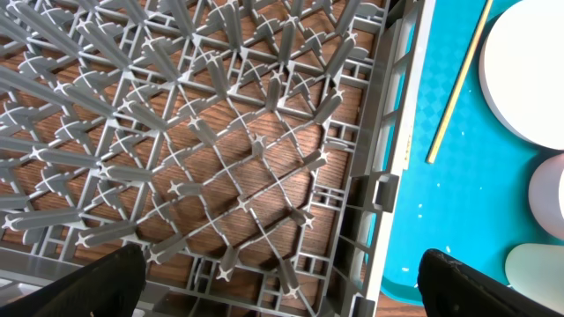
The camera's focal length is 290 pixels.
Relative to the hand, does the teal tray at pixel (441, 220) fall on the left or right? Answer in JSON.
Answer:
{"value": "right"}
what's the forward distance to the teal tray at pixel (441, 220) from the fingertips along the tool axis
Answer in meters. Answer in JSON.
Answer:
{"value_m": 0.187}
